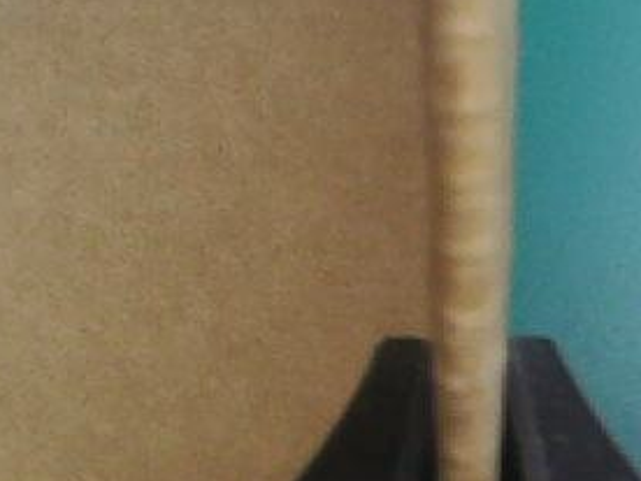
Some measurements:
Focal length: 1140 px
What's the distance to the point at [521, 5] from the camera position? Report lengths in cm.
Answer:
51.5 cm
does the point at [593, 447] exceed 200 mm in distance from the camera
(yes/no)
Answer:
no
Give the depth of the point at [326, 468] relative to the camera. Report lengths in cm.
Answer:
9.4 cm
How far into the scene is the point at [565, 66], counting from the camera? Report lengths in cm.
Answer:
49.7 cm
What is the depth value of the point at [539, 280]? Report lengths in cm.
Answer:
46.7 cm
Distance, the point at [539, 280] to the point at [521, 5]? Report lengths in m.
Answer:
0.133 m
